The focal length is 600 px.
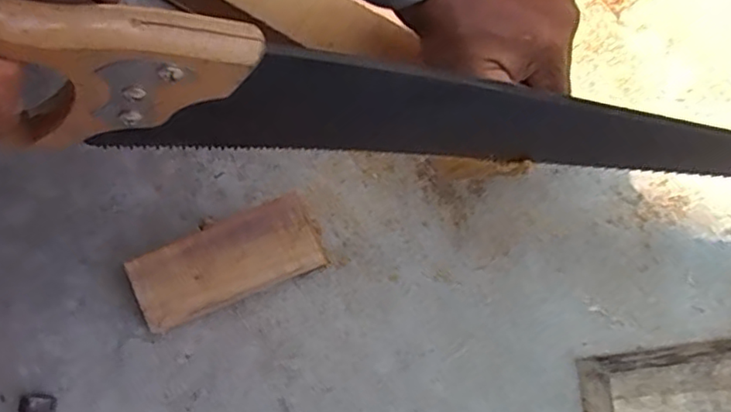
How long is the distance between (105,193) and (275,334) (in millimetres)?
179

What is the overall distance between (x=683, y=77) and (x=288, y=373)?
41.0 cm

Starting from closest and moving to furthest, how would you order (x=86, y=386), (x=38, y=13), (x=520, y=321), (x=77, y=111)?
(x=38, y=13)
(x=77, y=111)
(x=86, y=386)
(x=520, y=321)

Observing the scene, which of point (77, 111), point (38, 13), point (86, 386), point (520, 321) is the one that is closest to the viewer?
point (38, 13)

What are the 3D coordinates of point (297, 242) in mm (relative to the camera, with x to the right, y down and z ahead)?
(-51, 27, 428)

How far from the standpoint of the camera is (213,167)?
18.74 inches

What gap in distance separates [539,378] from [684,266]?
0.14m

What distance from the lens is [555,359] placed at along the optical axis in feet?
1.53

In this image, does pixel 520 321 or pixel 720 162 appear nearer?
pixel 720 162

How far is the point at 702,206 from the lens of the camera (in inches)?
20.62

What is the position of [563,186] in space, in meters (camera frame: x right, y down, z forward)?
(0.152, -0.014, 0.519)

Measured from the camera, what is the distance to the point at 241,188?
47.4 cm

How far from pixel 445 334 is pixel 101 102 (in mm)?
301

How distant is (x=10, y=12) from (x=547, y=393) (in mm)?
417

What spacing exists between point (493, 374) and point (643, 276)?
0.462 ft

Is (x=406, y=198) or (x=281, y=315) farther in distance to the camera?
(x=406, y=198)

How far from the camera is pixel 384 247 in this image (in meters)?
0.48

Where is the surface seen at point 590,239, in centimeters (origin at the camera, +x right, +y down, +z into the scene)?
(16.9, 2.8, 50.7)

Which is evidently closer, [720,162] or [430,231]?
[720,162]

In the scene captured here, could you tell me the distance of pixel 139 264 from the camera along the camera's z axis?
0.40m

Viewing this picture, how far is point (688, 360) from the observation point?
450mm

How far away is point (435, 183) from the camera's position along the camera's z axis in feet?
1.64

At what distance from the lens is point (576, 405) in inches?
18.00
